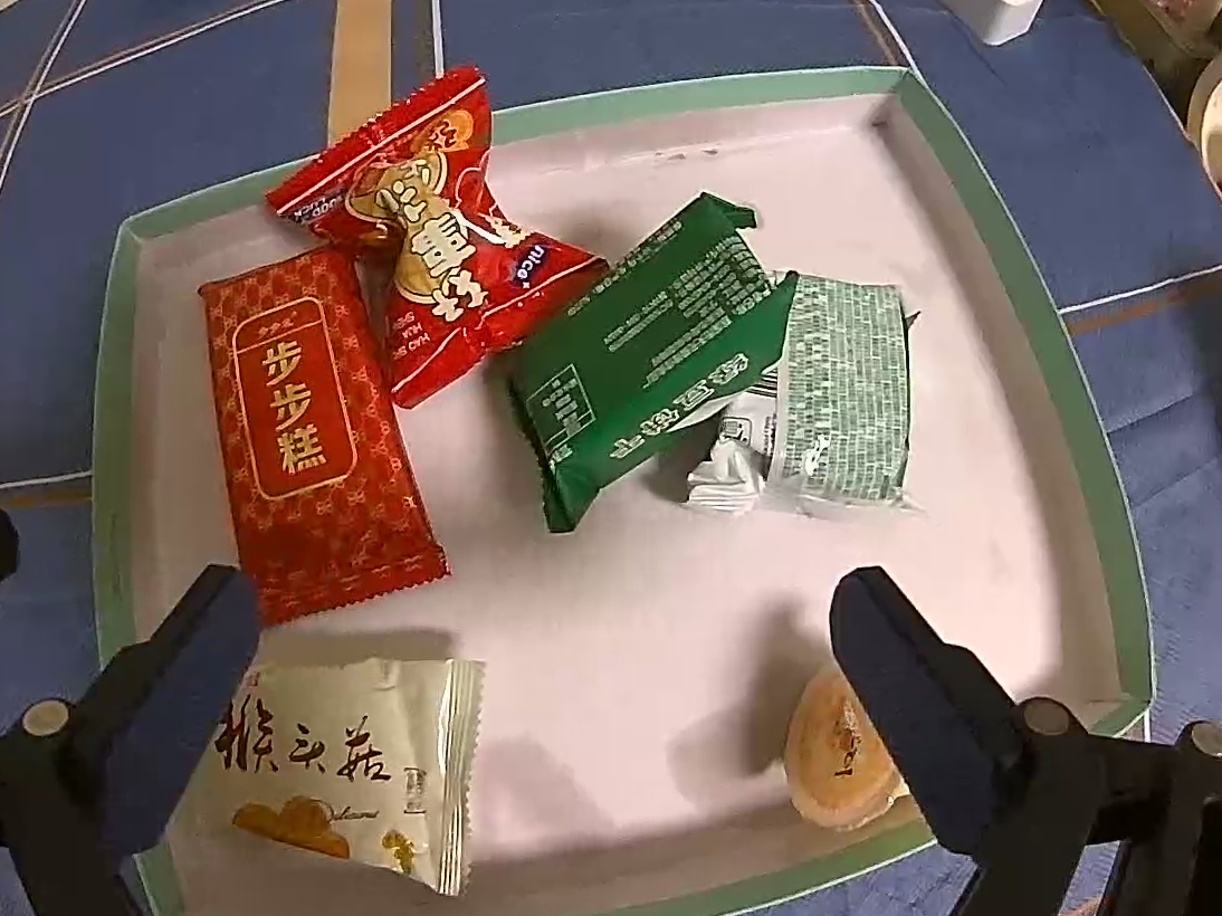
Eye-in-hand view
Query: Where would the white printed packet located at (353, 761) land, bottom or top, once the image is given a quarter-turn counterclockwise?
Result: Bottom
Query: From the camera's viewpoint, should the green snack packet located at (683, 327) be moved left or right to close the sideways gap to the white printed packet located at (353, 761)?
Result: Left
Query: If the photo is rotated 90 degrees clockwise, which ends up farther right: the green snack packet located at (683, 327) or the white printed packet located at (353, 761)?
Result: The green snack packet
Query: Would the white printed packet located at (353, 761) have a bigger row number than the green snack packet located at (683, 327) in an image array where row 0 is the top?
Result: Yes
